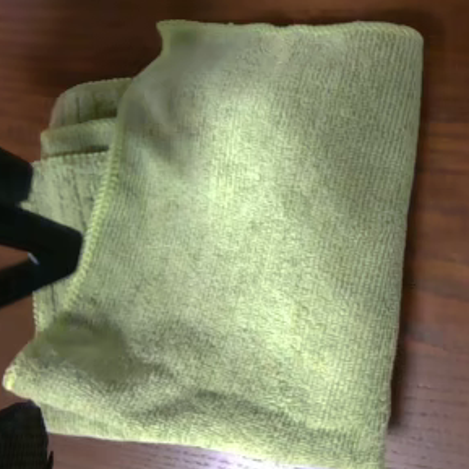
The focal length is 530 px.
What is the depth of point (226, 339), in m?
0.20
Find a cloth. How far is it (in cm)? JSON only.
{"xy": [215, 341], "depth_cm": 20.3}
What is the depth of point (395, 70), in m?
0.18
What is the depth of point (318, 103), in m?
0.18
